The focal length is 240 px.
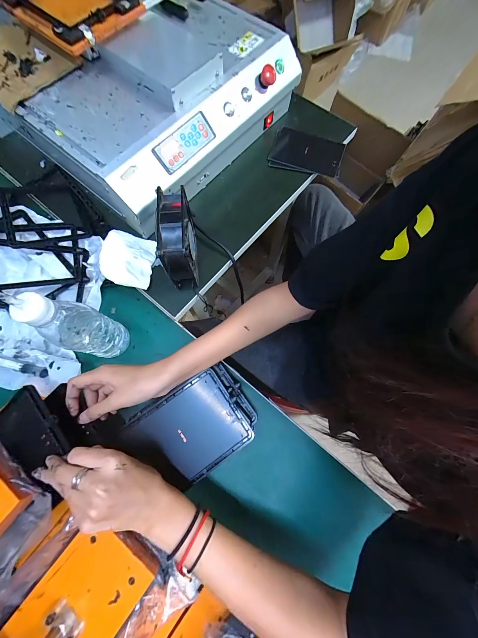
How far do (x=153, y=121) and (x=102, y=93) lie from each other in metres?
0.11

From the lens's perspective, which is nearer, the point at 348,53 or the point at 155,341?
the point at 155,341

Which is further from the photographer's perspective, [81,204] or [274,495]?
[81,204]

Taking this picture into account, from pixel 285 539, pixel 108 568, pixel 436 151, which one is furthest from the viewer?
pixel 436 151

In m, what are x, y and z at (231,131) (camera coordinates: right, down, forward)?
(-0.013, -0.338, 0.426)

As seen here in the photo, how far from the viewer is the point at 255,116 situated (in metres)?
0.45

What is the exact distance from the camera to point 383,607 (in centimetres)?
20.7

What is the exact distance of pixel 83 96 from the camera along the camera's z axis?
1.296 ft

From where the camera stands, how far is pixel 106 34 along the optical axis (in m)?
0.38

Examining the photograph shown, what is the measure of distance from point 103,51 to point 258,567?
79.3 centimetres

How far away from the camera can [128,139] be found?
0.37m

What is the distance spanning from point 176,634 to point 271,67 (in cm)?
86.7

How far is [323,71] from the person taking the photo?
1312mm

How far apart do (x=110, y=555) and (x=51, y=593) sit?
0.07 metres

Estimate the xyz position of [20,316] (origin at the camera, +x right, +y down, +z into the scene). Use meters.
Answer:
(-0.215, -0.002, 0.234)

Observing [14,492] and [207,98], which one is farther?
[207,98]

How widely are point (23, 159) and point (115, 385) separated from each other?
1.945ft

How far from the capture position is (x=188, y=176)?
0.42 meters

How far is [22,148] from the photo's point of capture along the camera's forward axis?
0.53m

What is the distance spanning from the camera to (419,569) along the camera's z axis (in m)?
0.20

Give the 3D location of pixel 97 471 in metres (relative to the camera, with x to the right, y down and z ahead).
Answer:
(-0.141, 0.152, 0.237)

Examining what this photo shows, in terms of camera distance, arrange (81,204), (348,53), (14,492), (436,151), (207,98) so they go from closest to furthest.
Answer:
(14,492) → (207,98) → (81,204) → (436,151) → (348,53)

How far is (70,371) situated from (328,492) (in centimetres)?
43.4
